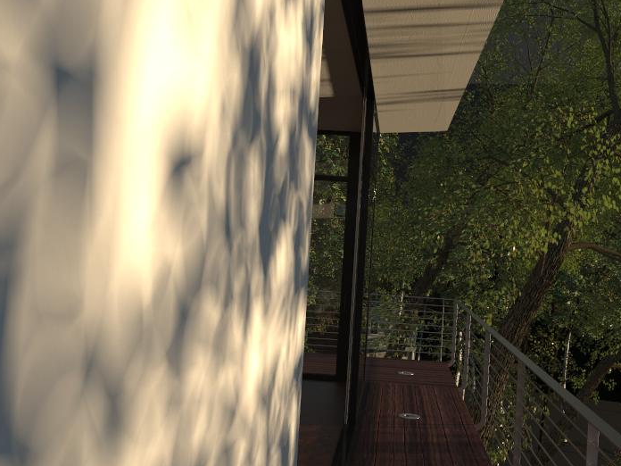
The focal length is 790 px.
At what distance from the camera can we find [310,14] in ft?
2.35

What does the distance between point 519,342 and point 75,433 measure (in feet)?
35.3

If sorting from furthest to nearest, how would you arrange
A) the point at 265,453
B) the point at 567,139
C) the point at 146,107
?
the point at 567,139
the point at 265,453
the point at 146,107

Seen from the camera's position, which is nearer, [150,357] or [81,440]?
[81,440]

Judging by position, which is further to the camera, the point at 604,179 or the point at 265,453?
the point at 604,179

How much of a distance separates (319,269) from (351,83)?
2.76 meters

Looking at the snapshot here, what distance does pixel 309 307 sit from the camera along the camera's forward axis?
25.8 ft

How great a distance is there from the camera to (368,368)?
8.71 m

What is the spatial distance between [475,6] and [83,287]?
4.03 meters

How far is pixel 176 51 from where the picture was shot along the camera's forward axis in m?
0.31

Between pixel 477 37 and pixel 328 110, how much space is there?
2.05 metres

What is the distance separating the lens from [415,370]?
8697mm

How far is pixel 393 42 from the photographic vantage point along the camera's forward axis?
4501 mm

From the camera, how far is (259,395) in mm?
558

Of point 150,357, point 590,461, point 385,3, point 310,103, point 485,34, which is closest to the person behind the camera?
point 150,357

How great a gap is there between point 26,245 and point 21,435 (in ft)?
0.16

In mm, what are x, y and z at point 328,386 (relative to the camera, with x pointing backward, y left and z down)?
(-7542, -175, 1461)

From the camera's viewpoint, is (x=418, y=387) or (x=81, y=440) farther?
(x=418, y=387)

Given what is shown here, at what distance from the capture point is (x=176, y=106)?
0.31 meters

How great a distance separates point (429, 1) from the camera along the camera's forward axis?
3.80m

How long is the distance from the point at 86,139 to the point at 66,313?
49 mm

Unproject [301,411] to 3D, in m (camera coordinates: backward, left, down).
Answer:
(-6.33, 0.07, 1.43)

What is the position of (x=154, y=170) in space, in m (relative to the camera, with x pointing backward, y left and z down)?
(-0.29, 0.06, -0.02)
